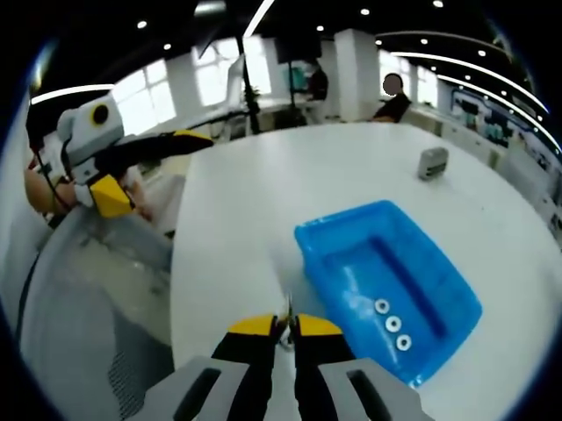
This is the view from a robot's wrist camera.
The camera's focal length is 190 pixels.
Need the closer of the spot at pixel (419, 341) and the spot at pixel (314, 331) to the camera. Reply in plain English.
When the spot at pixel (419, 341) and the spot at pixel (314, 331) are compared by distance to the camera, the closer is the spot at pixel (314, 331).
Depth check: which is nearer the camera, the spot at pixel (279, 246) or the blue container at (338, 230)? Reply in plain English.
In the comparison between the spot at pixel (279, 246) and the blue container at (338, 230), the closer to the camera is the blue container at (338, 230).
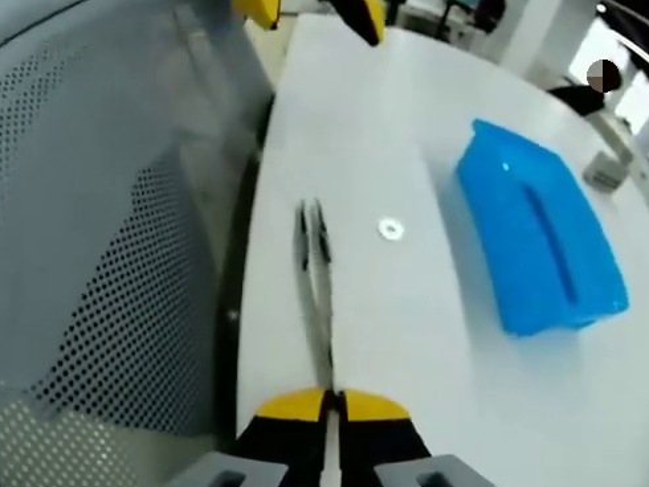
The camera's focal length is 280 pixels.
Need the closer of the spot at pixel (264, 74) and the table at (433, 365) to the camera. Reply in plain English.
When the spot at pixel (264, 74) and the table at (433, 365) are compared by distance to the camera, the closer is the table at (433, 365).
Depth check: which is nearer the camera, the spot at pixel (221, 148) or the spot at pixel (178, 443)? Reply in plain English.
In the comparison between the spot at pixel (221, 148) and the spot at pixel (178, 443), the closer to the camera is the spot at pixel (178, 443).
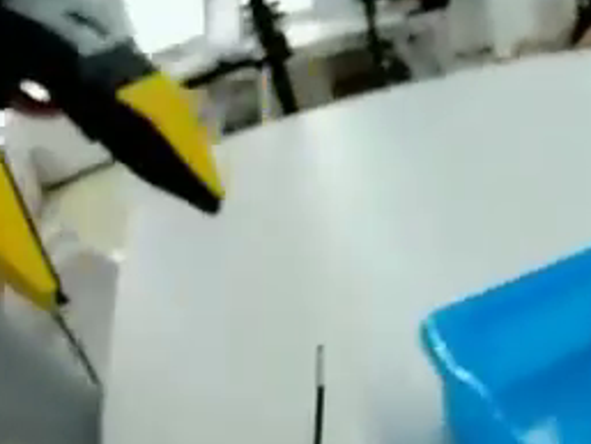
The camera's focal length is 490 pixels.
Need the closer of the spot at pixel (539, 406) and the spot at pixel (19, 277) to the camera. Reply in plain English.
When the spot at pixel (539, 406) and the spot at pixel (19, 277) are compared by distance to the camera, the closer is the spot at pixel (19, 277).
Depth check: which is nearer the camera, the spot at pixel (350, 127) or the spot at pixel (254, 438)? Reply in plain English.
In the comparison between the spot at pixel (350, 127) and the spot at pixel (254, 438), the closer to the camera is the spot at pixel (254, 438).
